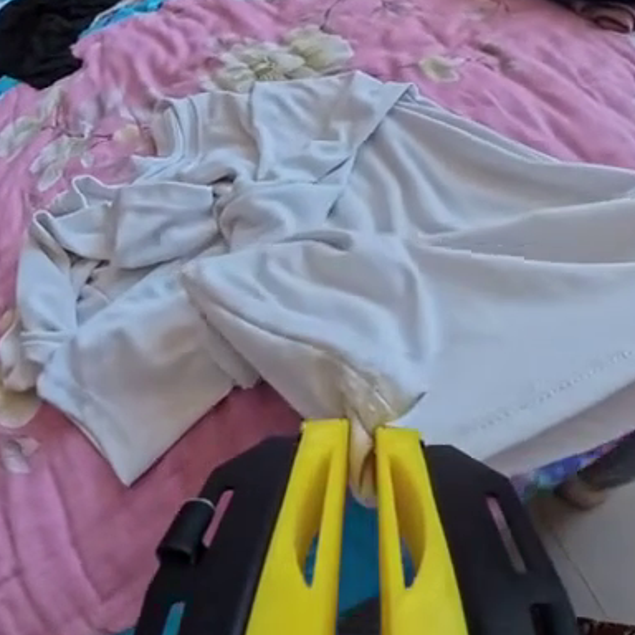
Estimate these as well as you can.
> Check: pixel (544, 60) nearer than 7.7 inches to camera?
no
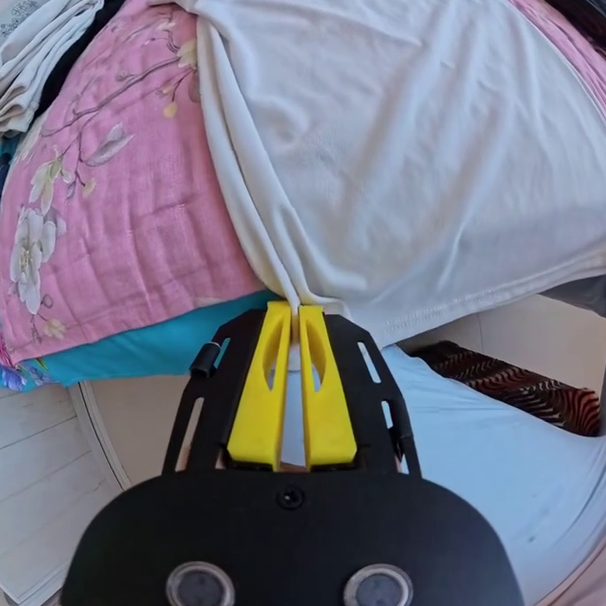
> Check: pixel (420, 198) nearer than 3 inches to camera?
no
